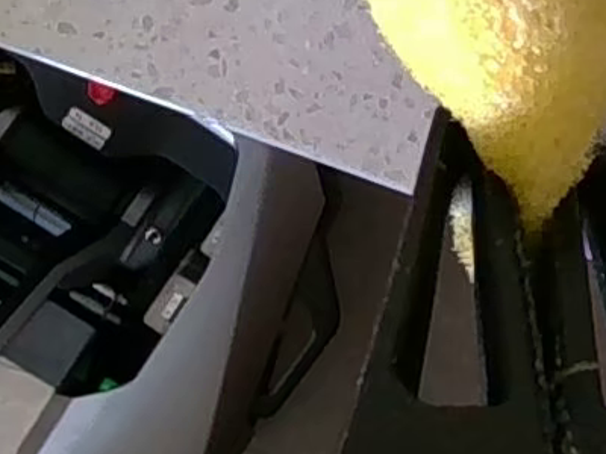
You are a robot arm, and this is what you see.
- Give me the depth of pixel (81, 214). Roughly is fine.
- The camera is 97 cm from pixel (81, 214).
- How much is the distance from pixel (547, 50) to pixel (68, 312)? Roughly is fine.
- Approximately 104 cm.
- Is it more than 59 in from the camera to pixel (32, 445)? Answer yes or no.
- no
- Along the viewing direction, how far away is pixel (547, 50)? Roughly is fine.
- The depth is 9 cm.
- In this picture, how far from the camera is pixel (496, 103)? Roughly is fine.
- The camera is 9 cm from pixel (496, 103).
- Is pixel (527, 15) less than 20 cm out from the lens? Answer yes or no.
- yes
